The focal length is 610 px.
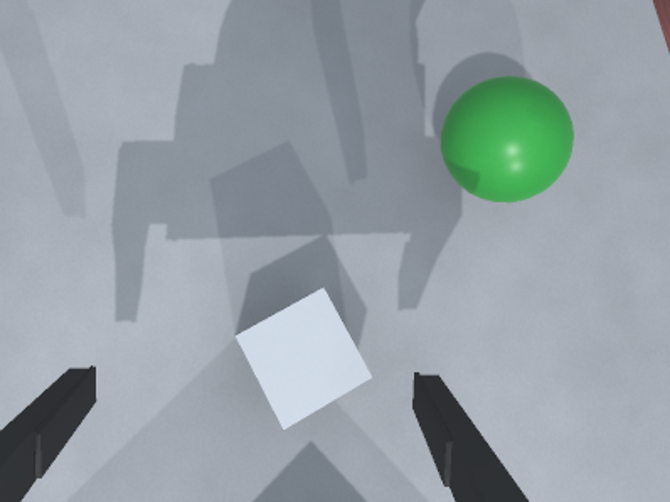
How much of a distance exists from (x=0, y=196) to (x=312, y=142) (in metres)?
0.109

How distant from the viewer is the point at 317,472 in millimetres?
205

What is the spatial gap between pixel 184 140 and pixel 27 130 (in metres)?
0.054

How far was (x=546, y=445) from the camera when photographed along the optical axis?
0.718ft

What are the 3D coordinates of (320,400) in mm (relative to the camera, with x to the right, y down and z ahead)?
(-5, 42, 179)

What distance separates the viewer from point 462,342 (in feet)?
0.717

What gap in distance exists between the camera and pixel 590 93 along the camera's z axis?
23.9cm

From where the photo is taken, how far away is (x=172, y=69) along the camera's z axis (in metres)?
0.213

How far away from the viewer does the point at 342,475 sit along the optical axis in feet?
0.677

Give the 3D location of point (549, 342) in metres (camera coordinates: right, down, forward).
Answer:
(0.075, 0.032, 0.224)

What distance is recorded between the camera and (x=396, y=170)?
8.76 inches

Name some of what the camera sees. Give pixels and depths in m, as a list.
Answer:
- cube (303,357): 0.179 m
- ball (507,138): 0.187 m

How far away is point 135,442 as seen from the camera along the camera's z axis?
0.646 ft

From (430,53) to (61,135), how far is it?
0.140m
